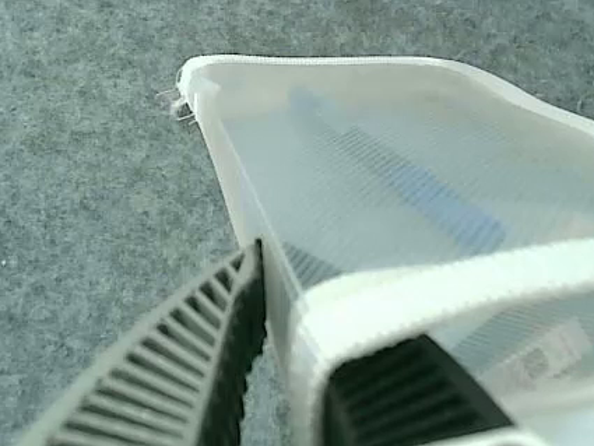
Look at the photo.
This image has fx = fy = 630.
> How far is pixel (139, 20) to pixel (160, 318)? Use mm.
That's roughly 242 mm.
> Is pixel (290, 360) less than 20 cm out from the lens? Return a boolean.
True
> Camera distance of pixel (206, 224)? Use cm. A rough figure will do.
Around 29 cm.
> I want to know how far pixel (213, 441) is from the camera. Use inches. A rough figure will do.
Pixel (213, 441) sits about 4 in away.
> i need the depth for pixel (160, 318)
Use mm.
It's 111 mm away.
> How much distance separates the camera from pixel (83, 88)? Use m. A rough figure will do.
I'd estimate 0.30 m.
